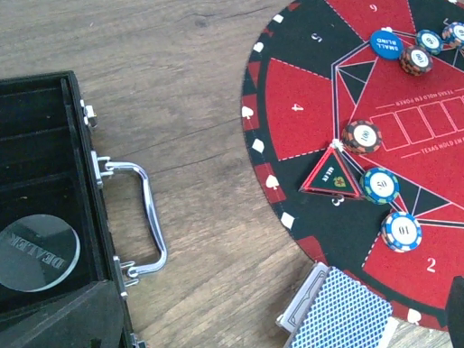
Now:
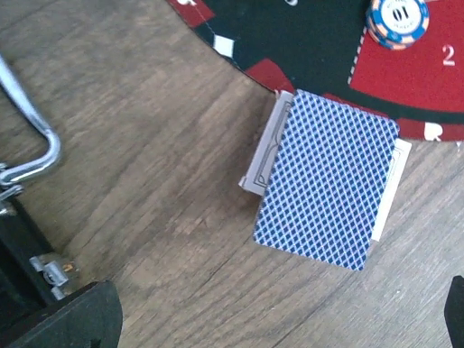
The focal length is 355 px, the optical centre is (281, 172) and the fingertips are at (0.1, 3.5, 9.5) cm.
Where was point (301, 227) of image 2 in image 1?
out of view
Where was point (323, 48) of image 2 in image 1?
[350, 238]
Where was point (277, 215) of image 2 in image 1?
out of view
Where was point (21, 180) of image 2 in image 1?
[138, 275]
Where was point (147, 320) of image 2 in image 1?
out of view
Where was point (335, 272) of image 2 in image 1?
out of view
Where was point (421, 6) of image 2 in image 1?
[417, 229]
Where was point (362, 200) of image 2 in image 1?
out of view
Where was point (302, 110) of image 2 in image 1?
[333, 281]
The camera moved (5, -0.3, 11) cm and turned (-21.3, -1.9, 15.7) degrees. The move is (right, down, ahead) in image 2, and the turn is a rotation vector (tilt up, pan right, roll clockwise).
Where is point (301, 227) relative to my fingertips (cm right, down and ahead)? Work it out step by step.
In image 1: out of view, so can't triangulate
Depth ~ 19.0 cm
Right of the camera = (x - centre x) * depth / focal length = (301 - 281) * 19.0 / 355 = 1.1 cm
Down from the camera = (y - centre y) * depth / focal length = (227 - 172) * 19.0 / 355 = 2.9 cm
From the fingertips = (right, down, depth) - fingertips = (1.1, 2.9, 19.0) - (0.1, 3.5, 9.5) = (1.0, -0.6, 9.5) cm
Between the fingers? no
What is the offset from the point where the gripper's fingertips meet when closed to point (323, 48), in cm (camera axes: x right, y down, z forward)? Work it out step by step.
In image 1: (350, 238)
Lens distortion: small
With the camera's turn undone = (350, 238) rotated by (21.3, 1.9, -15.7) degrees = (360, 83)
Disparity in x = 360 - 323 = 37 px
Pixels from centre = 360 - 281 = 79 px
Depth = (focal length * move right - pixels from centre * move ahead) / disparity = (355 * 5 - 79 * 11) / 37 = (1775 - 869) / 37 = 906 / 37 = 24.5 cm
Right of the camera = (x - centre x) * depth / focal length = (323 - 281) * 24.5 / 355 = 2.9 cm
Down from the camera = (y - centre y) * depth / focal length = (48 - 172) * 24.5 / 355 = -8.6 cm
From the fingertips = (right, down, depth) - fingertips = (2.9, -8.6, 24.5) - (0.1, 3.5, 9.5) = (2.8, -12.1, 15.0) cm
Between the fingers? no
